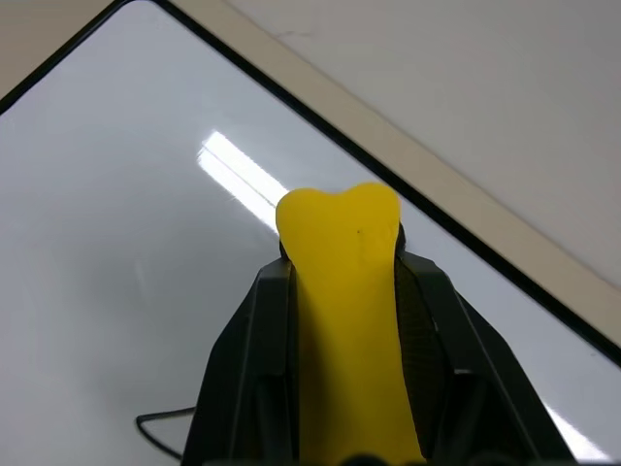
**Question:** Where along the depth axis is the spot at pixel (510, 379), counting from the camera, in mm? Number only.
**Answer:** 61

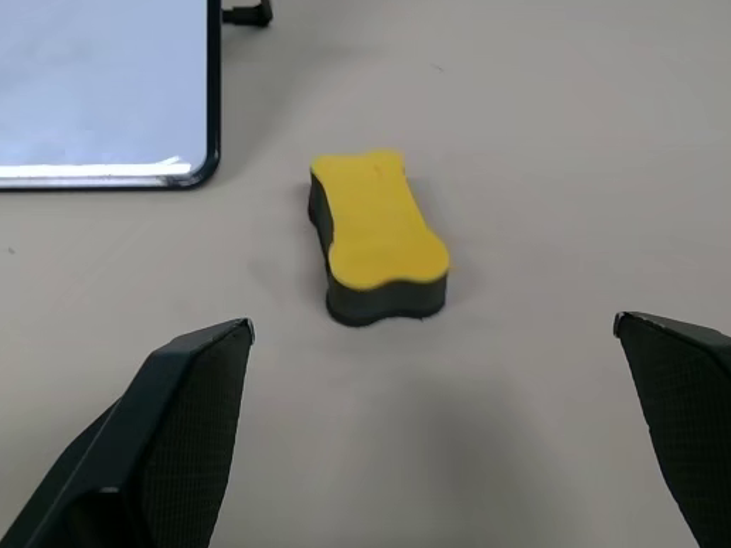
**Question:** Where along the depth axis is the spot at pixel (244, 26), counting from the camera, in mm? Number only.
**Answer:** 290

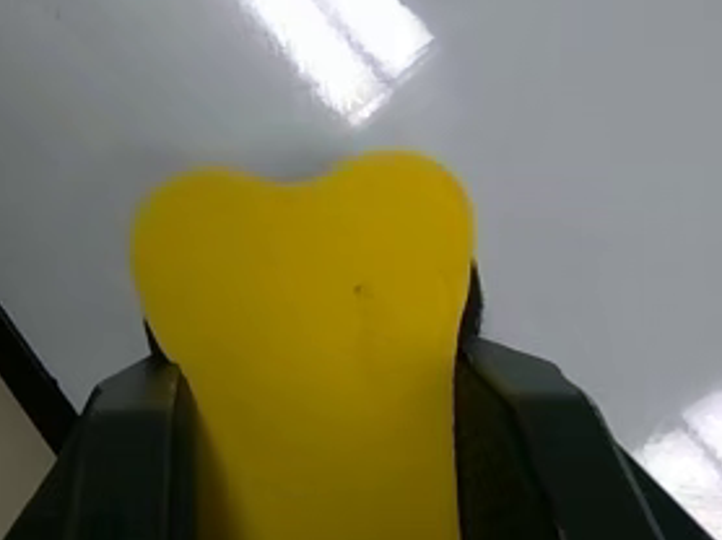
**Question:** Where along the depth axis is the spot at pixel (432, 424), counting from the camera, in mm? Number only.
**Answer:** 88

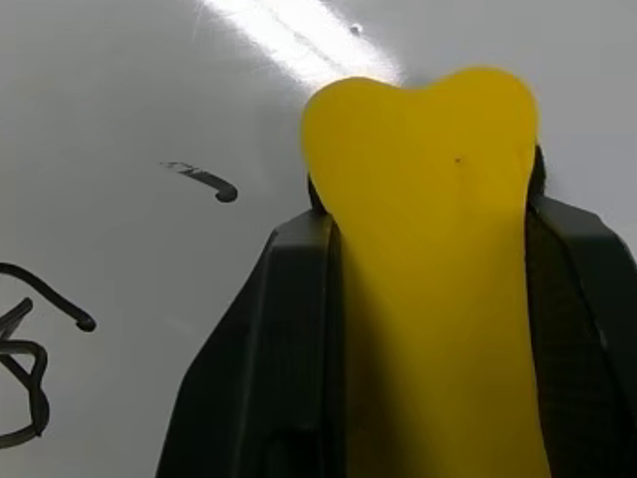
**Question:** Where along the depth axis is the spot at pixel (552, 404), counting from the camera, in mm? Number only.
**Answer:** 82

